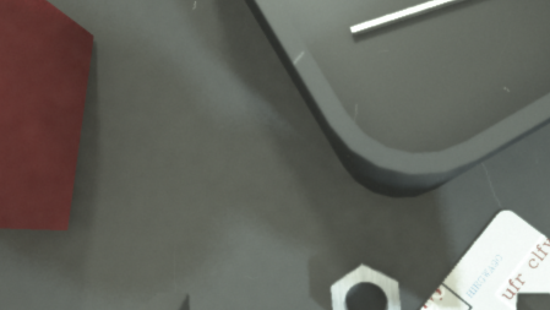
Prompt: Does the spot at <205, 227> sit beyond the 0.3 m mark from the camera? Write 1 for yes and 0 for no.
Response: 0

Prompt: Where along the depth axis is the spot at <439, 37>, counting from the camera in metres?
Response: 0.155

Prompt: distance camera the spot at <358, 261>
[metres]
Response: 0.150

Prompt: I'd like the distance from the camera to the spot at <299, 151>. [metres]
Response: 0.160

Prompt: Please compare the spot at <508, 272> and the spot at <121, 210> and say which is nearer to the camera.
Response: spot at <508, 272>

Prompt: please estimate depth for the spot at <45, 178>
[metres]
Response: 0.156

